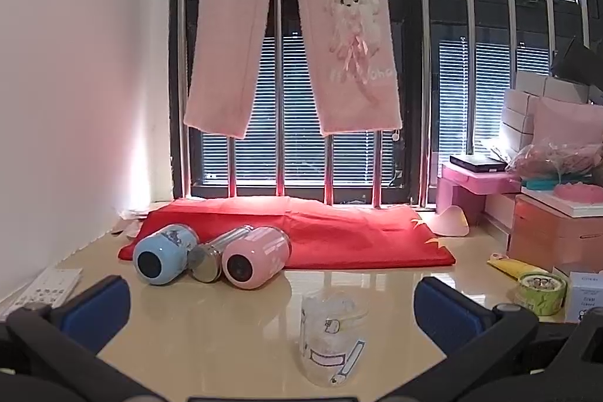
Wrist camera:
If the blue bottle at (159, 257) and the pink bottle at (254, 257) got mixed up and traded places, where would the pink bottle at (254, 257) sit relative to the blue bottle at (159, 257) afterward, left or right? Left
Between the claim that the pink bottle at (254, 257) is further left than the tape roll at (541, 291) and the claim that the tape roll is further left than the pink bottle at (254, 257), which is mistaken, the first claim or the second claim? The second claim
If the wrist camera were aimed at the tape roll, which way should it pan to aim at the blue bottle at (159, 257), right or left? Left
